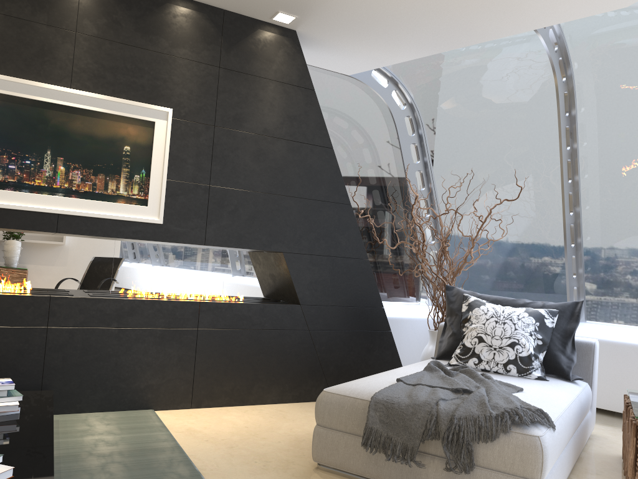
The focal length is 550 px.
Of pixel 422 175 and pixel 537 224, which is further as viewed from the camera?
pixel 422 175

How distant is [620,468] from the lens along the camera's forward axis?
3291 mm

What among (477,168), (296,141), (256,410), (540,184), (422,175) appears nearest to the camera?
(256,410)

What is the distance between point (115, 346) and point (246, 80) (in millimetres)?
2114

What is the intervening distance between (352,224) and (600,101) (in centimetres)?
243

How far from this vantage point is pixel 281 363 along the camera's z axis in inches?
167

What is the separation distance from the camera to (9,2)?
3.40 meters

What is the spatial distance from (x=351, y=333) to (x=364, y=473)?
1832mm

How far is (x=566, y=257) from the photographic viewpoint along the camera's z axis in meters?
4.99

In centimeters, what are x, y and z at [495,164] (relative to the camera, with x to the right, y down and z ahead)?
(177, -75, 556)

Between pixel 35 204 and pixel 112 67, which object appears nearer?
pixel 35 204

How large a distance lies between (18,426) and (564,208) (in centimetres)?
442

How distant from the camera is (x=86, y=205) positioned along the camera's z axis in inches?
141

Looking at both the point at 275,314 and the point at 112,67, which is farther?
the point at 275,314

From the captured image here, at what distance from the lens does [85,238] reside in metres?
3.94

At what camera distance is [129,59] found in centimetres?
374

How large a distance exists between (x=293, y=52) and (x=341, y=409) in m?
2.78

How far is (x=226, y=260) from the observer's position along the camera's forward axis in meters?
4.44

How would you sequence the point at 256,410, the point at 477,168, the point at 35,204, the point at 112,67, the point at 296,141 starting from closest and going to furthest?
the point at 35,204
the point at 112,67
the point at 256,410
the point at 296,141
the point at 477,168

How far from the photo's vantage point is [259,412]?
395 centimetres

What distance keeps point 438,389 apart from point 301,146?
227 cm

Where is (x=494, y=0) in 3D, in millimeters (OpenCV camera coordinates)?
(1160, -1576, 3654)

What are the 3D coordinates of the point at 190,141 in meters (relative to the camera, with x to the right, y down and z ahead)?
(-0.91, -0.69, 3.93)
